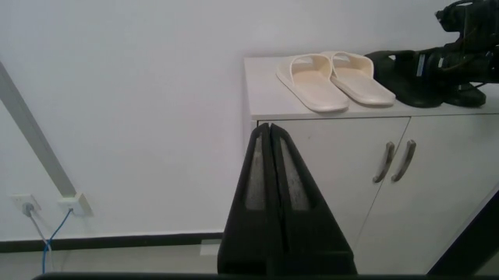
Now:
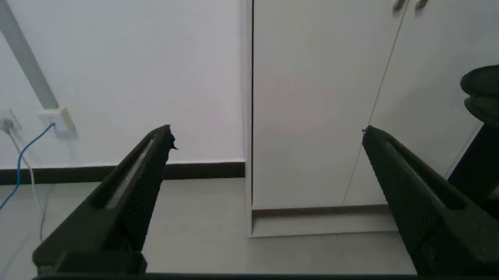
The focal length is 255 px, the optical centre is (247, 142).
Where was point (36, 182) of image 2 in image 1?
[53, 249]
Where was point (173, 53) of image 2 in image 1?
[181, 155]
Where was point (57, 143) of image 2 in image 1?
[73, 220]
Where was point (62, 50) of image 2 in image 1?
[81, 155]
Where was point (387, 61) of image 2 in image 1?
[368, 208]
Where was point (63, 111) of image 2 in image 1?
[80, 197]
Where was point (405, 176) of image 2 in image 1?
on the gripper
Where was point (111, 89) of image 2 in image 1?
[125, 181]
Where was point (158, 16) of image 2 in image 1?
[169, 129]
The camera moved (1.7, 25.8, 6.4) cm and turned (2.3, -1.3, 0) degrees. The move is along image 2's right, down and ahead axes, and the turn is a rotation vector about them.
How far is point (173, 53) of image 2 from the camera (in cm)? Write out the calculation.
Match in image 1: (181, 155)
Lens distortion: small
With the camera's turn undone = (181, 155) rotated by (-2.3, 1.3, 0) degrees = (187, 165)
Shift in y = 165 − 53 = 112 px
Pixels from centre = 165 − 142 = 23 px
Depth = (focal length × move down − pixels from centre × move ahead) ÷ shift = (255 × 25.8 − 23 × 6.4) ÷ 112 = (6579 − 147.2) ÷ 112 = 6431.8 ÷ 112 = 57.4 cm
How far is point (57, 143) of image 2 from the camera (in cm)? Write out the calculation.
Match in image 1: (73, 220)
Lens distortion: small
With the camera's turn undone = (73, 220) rotated by (-2.3, 1.3, 0) degrees = (79, 230)
Shift in y = 230 − 143 = 87 px
Pixels from centre = 230 − 142 = 88 px
Depth = (focal length × move down − pixels from centre × move ahead) ÷ shift = (255 × 25.8 − 88 × 6.4) ÷ 87 = (6579 − 563.2) ÷ 87 = 6015.8 ÷ 87 = 69.1 cm
